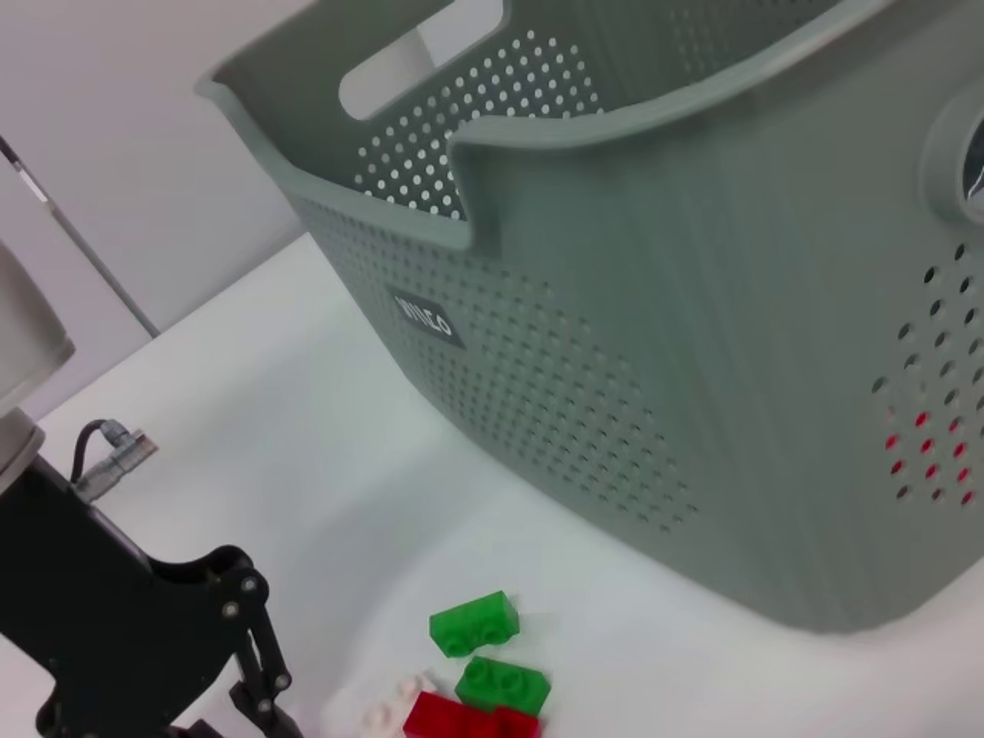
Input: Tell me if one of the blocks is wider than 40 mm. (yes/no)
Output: no
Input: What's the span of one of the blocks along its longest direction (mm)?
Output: 34 mm
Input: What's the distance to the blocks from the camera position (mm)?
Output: 359 mm
